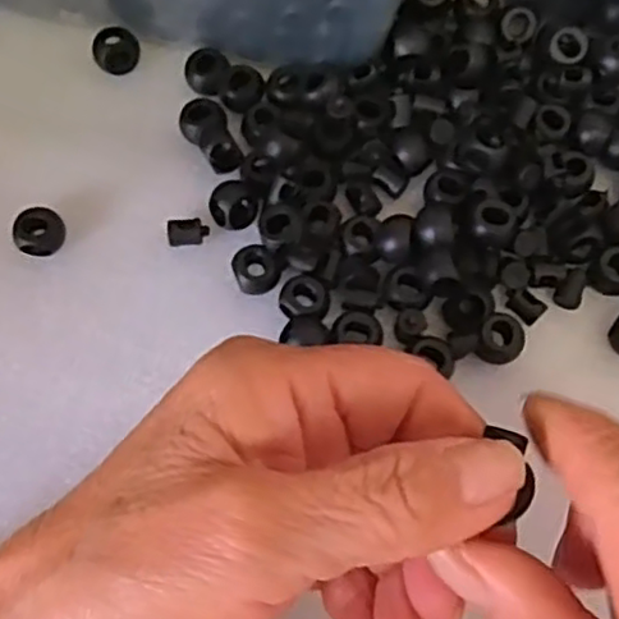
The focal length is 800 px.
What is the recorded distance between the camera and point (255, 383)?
175 mm

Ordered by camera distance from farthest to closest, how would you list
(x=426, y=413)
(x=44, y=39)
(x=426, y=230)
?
(x=44, y=39) > (x=426, y=230) > (x=426, y=413)

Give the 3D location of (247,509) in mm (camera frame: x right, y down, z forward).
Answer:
(-12, 38, 152)

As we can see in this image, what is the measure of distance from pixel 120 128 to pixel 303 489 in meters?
0.234

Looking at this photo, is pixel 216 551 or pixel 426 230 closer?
pixel 216 551

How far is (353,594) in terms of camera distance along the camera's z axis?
0.712 ft

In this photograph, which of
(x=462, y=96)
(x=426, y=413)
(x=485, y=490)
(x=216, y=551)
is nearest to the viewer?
(x=216, y=551)

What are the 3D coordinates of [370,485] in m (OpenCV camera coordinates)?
(0.012, 0.035, 0.159)

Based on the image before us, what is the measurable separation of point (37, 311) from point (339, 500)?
0.202 m

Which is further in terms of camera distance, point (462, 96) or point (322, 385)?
point (462, 96)

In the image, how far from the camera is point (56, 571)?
15.8cm

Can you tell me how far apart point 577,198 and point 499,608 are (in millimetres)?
199

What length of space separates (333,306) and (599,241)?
10.5cm

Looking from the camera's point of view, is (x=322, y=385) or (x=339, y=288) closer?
(x=322, y=385)

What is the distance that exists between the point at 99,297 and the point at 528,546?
0.640 ft

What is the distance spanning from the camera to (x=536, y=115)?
0.332 meters

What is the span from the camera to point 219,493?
0.508 ft

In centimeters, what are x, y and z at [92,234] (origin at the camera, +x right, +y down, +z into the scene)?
(-8.9, -3.1, 32.7)

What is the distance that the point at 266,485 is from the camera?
0.510ft

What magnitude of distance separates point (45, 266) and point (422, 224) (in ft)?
0.496

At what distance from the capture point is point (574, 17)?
1.178ft

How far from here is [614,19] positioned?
35.4 cm

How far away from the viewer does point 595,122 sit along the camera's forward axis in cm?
32.8
